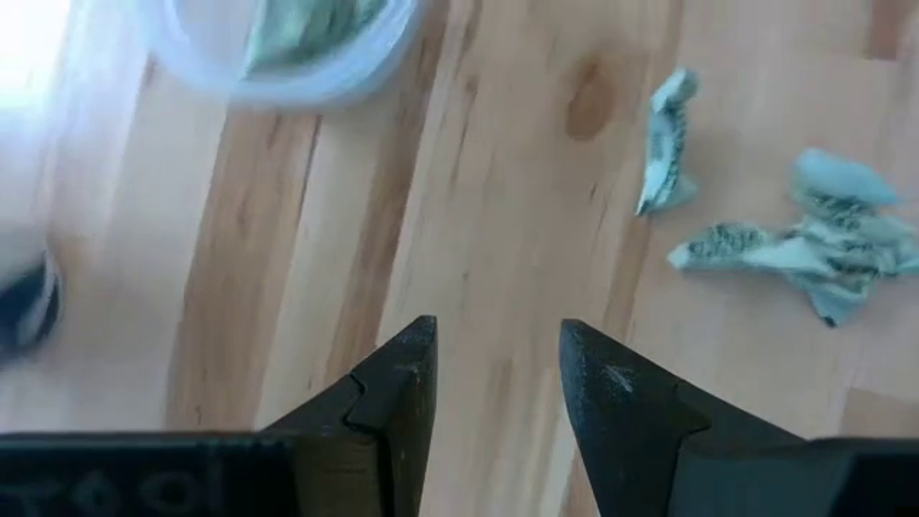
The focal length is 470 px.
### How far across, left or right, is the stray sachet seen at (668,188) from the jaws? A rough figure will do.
Right by 3 inches.

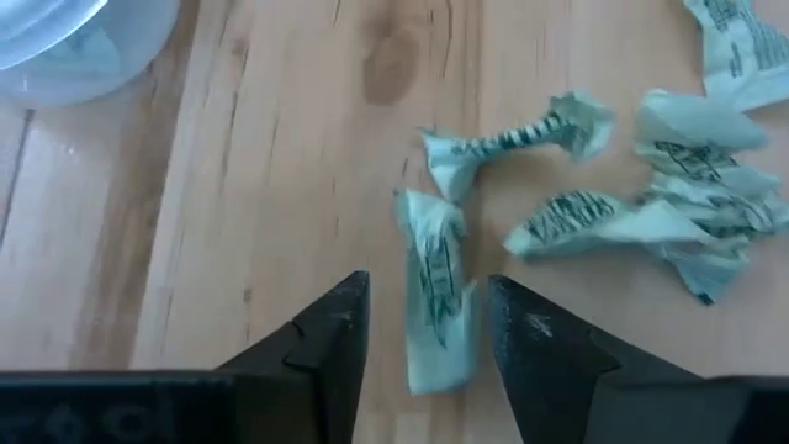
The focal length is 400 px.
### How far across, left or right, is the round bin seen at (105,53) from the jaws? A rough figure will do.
Left by 4 inches.

